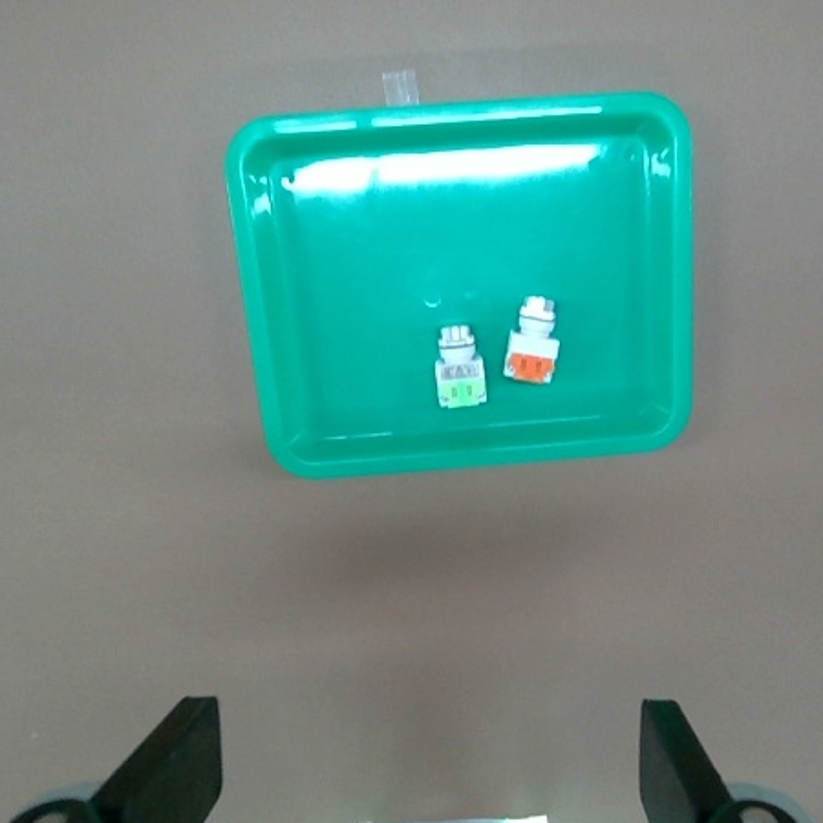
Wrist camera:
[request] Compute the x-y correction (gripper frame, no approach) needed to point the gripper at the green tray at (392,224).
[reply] 5.5 cm left; 19.7 cm up.
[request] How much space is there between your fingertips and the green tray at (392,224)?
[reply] 44.1 cm.
